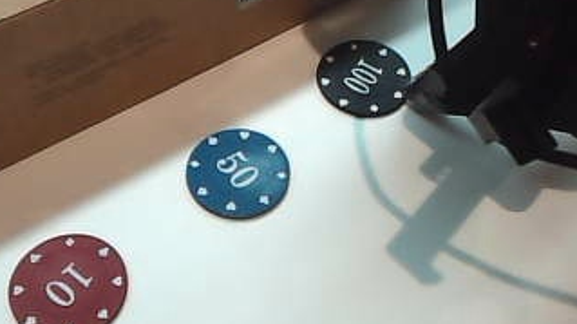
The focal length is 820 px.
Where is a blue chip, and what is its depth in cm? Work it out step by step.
Pixel: (237, 169)
Endpoints: (187, 173), (288, 173)
Size in the image = 288 - 187 = 101 px
Actual size ≈ 3.7 cm
Distance from the camera = focal length × actual size / size in the image = 820 × 3.7 / 101 = 30.0 cm
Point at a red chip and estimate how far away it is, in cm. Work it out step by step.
Pixel: (69, 283)
Endpoints: (9, 289), (125, 289)
Size in the image = 125 - 9 = 116 px
Actual size ≈ 3.8 cm
Distance from the camera = focal length × actual size / size in the image = 820 × 3.8 / 116 = 26.9 cm
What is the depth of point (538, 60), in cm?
25.2
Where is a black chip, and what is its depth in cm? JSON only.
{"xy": [362, 75], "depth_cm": 33.3}
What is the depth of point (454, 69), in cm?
29.0
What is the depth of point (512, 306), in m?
0.28
